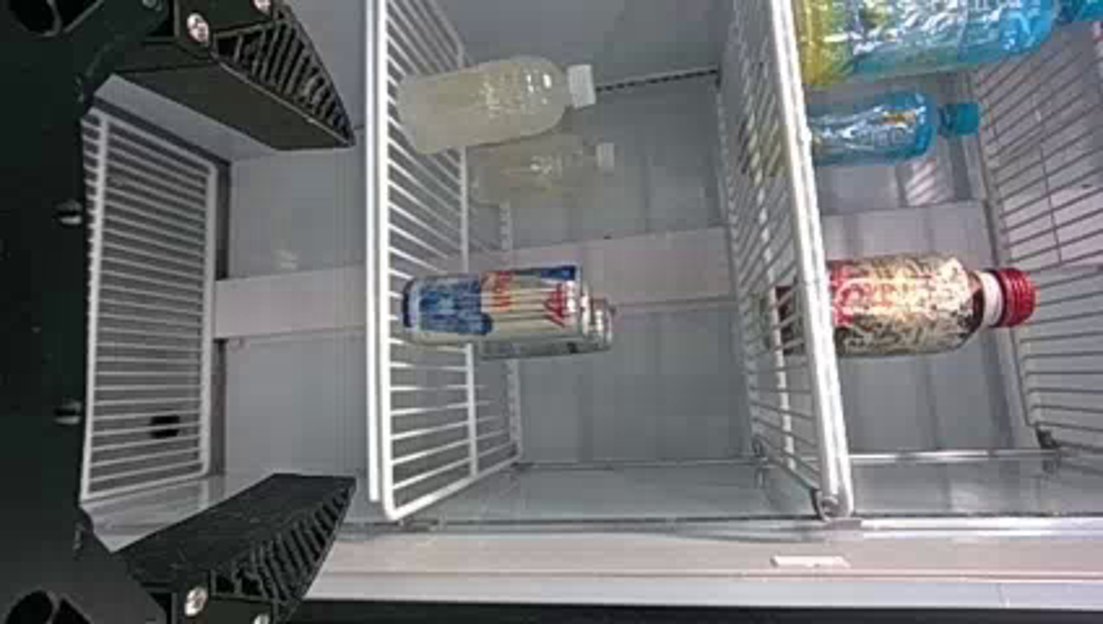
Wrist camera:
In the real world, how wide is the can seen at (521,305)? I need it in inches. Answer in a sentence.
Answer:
A gripper closing on the can seen at (521,305) needs an opening of about 1.9 in.
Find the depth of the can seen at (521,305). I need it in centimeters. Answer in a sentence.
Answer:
Measured from the camera, the can seen at (521,305) is 39.4 cm away.
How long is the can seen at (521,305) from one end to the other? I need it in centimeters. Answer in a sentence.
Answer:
Judging from the image, the can seen at (521,305) is about 13.1 cm long.
